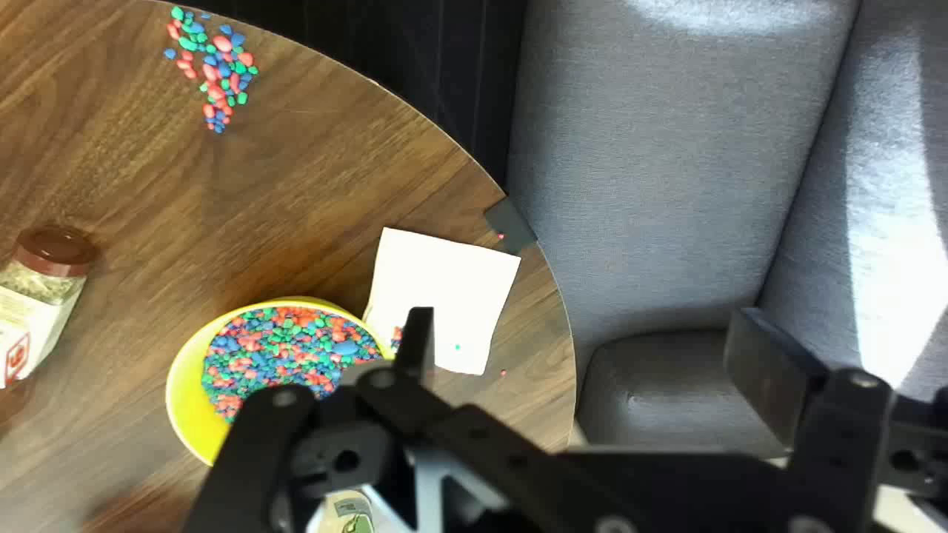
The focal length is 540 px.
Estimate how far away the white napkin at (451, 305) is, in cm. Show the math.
Physical size ≈ 11.7 cm
Edges: (372, 285), (498, 317)
Apparent size = sqrt((498 - 372)^2 + (317 - 285)^2) = 130 px
Depth = focal length * physical size / apparent size = 540 * 11.7 / 130 = 48.6 cm
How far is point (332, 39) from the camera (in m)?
1.25
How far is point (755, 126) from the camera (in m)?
1.14
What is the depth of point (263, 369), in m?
0.44
